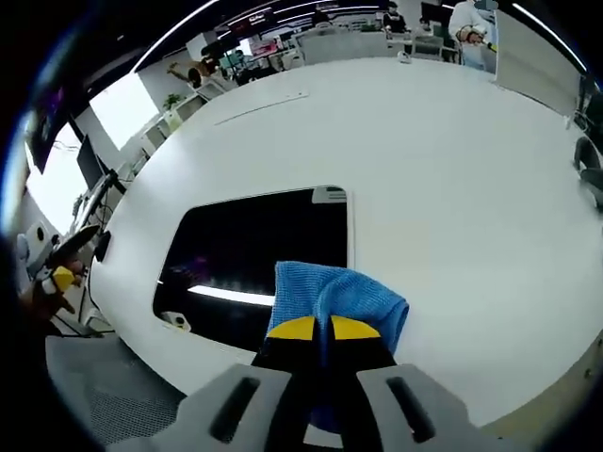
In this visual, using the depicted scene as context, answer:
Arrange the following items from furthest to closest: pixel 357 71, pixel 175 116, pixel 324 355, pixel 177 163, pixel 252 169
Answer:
pixel 175 116
pixel 357 71
pixel 177 163
pixel 252 169
pixel 324 355

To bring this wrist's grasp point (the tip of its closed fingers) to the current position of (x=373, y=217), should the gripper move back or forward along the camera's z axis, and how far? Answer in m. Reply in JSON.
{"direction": "forward", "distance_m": 0.043}

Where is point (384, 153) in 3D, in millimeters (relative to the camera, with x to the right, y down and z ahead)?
(88, -92, 216)

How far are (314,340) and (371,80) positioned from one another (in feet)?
1.90

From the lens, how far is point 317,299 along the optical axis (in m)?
0.12

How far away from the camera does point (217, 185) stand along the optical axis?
27.1 centimetres

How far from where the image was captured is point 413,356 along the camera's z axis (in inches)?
4.00

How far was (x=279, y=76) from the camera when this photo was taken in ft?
2.34

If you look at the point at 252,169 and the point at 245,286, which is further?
the point at 252,169

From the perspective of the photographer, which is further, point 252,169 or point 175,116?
point 175,116

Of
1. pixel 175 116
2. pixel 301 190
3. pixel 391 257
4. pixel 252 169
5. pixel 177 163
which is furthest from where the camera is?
pixel 175 116

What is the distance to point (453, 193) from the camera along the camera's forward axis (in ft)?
0.53

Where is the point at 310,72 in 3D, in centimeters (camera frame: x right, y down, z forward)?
(-0.6, -63.9, 61.9)

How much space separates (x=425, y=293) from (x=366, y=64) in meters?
0.84

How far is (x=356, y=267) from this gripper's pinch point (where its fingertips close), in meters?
0.04

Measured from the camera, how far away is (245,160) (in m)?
0.29

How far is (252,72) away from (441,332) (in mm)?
3073

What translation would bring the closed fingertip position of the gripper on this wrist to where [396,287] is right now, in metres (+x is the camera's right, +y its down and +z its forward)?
(0.050, -0.013, 0.004)

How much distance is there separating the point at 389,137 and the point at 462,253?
0.18m

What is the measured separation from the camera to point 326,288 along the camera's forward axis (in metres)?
0.12

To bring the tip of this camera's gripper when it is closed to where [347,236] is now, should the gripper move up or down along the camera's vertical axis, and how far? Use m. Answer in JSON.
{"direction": "up", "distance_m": 0.049}

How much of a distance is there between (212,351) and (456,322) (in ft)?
0.65

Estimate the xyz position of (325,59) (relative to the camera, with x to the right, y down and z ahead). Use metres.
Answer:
(0.074, -0.932, 0.791)

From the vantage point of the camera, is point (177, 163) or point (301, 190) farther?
point (177, 163)

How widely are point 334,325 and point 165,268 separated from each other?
22.7 centimetres

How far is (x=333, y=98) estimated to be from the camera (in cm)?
36.0

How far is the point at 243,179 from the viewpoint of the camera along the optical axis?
0.841 feet
